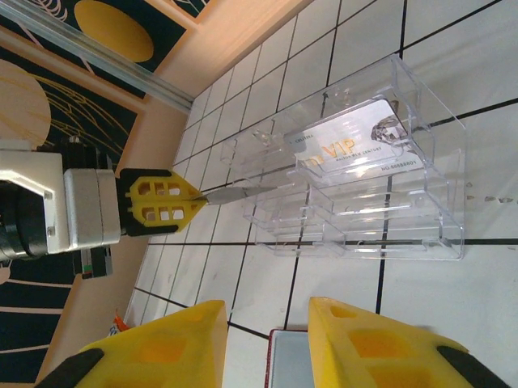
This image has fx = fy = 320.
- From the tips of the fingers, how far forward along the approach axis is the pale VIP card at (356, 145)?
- About 147 millimetres.
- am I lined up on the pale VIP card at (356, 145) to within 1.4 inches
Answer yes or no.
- No.
